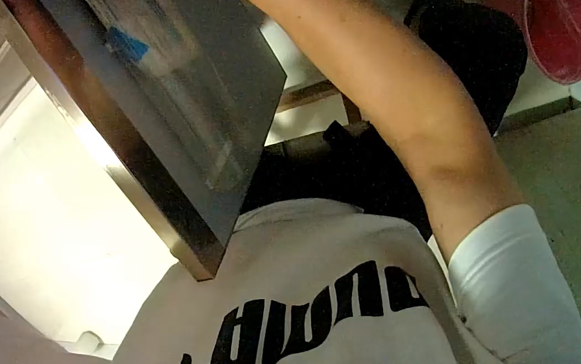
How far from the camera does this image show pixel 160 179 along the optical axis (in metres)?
0.263

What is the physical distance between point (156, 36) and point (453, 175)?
28.4cm

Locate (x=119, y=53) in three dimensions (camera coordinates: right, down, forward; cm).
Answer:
(-14.1, -11.6, 25.4)

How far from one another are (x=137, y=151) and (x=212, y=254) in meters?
0.115

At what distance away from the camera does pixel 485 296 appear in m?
0.171

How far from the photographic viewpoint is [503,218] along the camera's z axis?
17.7 cm

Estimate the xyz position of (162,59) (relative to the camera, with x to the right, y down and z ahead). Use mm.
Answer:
(-114, -119, 292)

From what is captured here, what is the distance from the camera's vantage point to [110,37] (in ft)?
0.824

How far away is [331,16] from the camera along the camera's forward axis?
0.219 meters

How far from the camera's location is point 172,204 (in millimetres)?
267

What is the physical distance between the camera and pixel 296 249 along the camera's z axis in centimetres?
33.6

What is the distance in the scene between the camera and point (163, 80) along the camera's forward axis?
0.947 ft

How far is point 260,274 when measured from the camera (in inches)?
12.07

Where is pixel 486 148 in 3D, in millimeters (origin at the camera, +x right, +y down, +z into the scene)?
(140, -26, 208)
